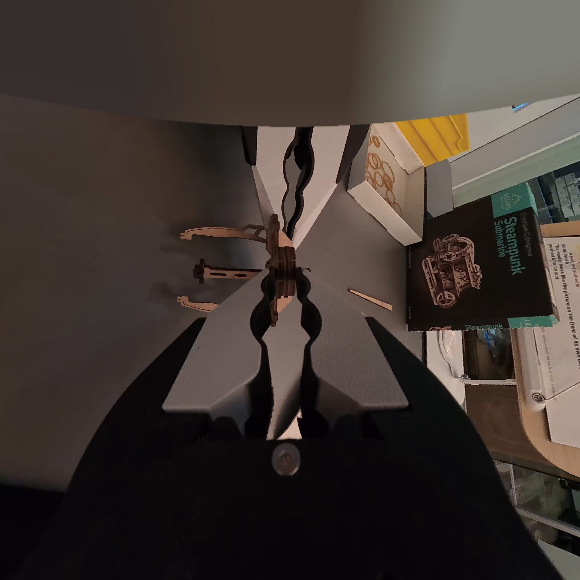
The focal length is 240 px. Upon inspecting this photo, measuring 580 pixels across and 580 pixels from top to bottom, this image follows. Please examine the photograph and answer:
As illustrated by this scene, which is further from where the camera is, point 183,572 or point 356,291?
point 356,291

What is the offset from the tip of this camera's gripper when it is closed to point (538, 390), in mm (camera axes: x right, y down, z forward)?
(309, 138, 149)

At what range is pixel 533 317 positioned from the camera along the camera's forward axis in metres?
0.29

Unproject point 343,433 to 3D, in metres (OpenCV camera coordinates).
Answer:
(0.013, 0.034, 0.058)

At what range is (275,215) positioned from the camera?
0.548ft

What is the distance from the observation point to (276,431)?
228 millimetres

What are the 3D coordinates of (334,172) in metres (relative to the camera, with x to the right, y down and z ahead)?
(0.031, -0.082, 0.170)

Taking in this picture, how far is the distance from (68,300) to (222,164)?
172mm

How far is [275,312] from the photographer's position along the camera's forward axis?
0.548 feet

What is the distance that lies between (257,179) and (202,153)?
4.00 inches

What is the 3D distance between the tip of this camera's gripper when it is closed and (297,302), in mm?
120

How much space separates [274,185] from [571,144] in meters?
3.71

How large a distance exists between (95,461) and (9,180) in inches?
7.31

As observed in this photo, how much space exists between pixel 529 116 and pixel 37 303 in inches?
154.56

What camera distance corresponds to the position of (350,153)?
6.63 inches

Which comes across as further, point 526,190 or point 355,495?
point 526,190

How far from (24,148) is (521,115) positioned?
384.7cm

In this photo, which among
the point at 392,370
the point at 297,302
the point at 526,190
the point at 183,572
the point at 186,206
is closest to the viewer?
the point at 183,572

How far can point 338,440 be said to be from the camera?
0.176 feet

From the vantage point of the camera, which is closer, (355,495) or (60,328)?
(355,495)

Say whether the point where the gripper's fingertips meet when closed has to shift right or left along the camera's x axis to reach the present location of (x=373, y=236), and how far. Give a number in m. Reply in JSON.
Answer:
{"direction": "right", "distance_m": 0.135}

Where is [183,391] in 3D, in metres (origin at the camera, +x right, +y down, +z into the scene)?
(-0.030, 0.028, 0.068)

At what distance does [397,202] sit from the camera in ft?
1.51

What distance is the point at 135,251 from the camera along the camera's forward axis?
18.0cm

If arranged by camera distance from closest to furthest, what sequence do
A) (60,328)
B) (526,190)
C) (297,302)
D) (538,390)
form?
1. (60,328)
2. (297,302)
3. (538,390)
4. (526,190)

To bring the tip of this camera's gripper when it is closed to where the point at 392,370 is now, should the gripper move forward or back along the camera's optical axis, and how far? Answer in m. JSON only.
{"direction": "back", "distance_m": 0.080}

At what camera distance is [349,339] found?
0.278ft
